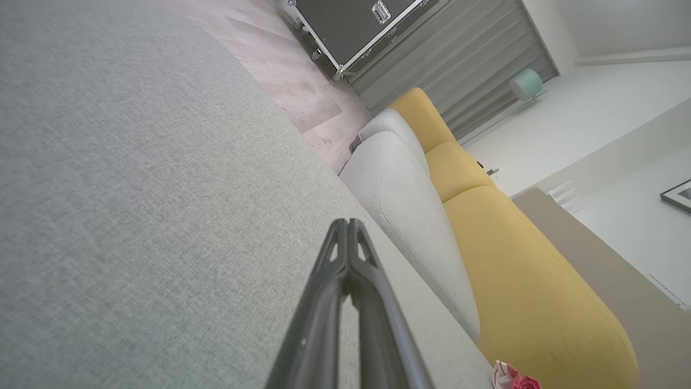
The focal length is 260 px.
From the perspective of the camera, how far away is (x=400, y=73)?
3.273m

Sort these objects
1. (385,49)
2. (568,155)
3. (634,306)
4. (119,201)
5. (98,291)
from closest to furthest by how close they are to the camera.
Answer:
(98,291), (119,201), (634,306), (568,155), (385,49)

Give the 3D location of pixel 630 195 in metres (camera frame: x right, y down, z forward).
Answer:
(1.732, -0.063, 1.513)

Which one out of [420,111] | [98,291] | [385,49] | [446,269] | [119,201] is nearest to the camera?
[98,291]

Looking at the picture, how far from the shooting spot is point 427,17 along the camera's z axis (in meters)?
2.988

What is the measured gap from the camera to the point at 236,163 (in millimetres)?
224

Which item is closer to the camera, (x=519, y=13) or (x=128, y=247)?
(x=128, y=247)

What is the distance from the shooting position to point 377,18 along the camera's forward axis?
84.21 inches

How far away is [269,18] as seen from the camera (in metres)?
1.985

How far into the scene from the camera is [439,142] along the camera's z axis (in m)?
2.699

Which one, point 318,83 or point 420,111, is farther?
point 420,111

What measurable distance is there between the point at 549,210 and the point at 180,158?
186.0 centimetres

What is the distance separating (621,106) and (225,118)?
2.686m

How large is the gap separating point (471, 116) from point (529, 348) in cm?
327.7

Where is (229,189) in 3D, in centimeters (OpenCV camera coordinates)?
(-8.9, -1.2, 20.2)

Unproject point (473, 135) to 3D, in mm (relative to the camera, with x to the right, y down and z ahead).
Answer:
(1620, -884, 3312)

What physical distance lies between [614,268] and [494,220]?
48.3cm

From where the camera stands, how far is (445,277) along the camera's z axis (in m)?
0.713

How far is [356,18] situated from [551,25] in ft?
7.655

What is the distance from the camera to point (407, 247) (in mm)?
648

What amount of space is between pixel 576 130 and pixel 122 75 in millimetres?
2621

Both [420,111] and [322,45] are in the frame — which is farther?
[420,111]

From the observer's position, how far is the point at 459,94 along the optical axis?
10.760 ft
